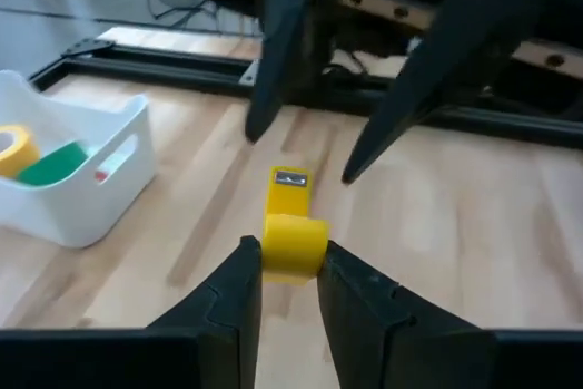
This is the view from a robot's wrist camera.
the small yellow staple remover from gripper fingertips ... 1.3 centimeters
